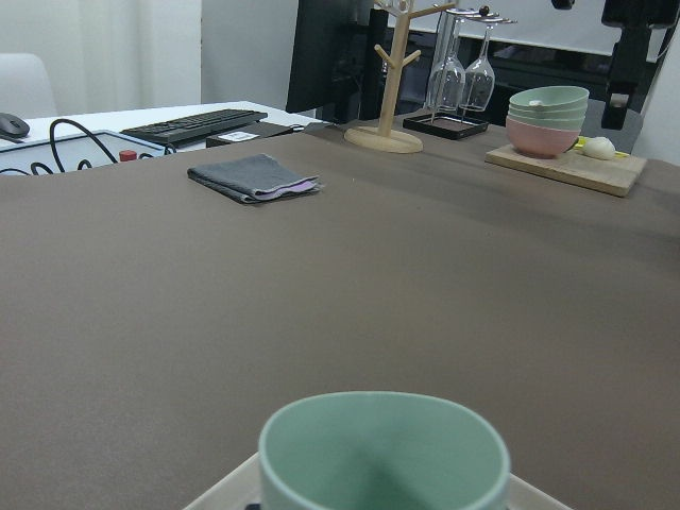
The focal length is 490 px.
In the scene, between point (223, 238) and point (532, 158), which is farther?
point (532, 158)

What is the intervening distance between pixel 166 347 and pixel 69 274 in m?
0.124

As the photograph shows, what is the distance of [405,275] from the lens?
0.445m

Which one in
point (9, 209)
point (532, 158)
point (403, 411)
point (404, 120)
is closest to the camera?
point (403, 411)

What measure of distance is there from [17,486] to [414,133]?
97.0 centimetres

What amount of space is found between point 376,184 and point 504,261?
0.804 ft

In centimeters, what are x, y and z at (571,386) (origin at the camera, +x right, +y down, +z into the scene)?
(15.3, 8.5, 32.7)

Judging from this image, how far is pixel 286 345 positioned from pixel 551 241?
37.7cm

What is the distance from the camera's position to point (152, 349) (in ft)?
1.016

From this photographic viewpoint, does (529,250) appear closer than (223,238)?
No

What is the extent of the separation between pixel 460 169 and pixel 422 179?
0.116 m

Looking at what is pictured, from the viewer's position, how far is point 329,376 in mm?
306

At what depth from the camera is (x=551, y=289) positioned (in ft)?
1.499

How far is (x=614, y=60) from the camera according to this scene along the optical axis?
0.561m

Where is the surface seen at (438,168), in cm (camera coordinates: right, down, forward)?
(16.0, -14.7, 81.0)

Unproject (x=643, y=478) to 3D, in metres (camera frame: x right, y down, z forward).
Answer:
(0.161, 0.118, 0.261)

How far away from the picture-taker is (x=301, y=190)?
60.6 centimetres

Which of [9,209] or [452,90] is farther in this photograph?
[452,90]

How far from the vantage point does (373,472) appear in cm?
17.0

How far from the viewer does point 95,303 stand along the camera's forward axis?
34.6 cm

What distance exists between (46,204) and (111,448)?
1.115ft

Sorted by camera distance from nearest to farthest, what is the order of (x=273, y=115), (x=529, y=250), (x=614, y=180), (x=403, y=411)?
(x=403, y=411), (x=529, y=250), (x=614, y=180), (x=273, y=115)

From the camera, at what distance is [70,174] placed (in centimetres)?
57.3
